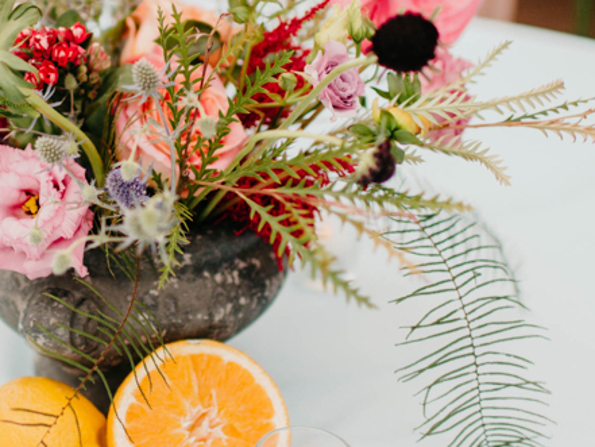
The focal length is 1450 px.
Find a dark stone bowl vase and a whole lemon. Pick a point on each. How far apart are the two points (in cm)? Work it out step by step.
Dark stone bowl vase: pixel (177, 305), depth ≈ 68.5 cm
Whole lemon: pixel (43, 439), depth ≈ 65.6 cm
Gap in the image plane ≈ 8.4 cm
Depth gap = 68.5 − 65.6 = 2.9 cm
Total distance = √(gap in the image plane² + depth gap²) = √(8.4² + 2.9²) = 8.9 cm
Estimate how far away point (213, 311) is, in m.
0.693
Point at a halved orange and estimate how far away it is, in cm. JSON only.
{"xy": [193, 428], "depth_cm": 67.3}
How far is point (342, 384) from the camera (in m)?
0.770
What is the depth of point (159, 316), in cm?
68.5
